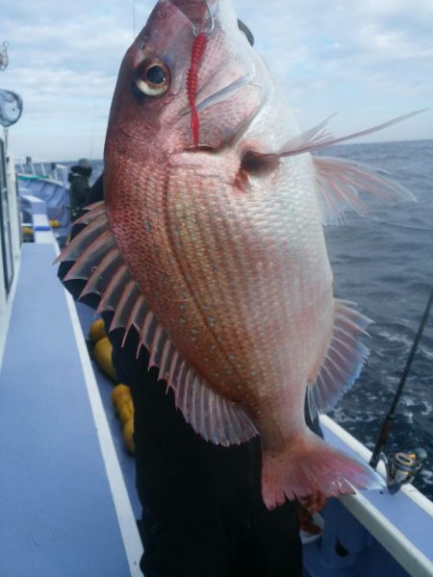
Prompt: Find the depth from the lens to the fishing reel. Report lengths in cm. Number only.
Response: 138.8

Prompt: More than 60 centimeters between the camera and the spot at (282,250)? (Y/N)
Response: Y.

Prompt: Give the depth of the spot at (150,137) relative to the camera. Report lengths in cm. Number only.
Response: 94.3

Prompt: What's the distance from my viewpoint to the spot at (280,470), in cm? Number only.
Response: 105.7

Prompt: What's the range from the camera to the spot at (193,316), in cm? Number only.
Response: 98.0

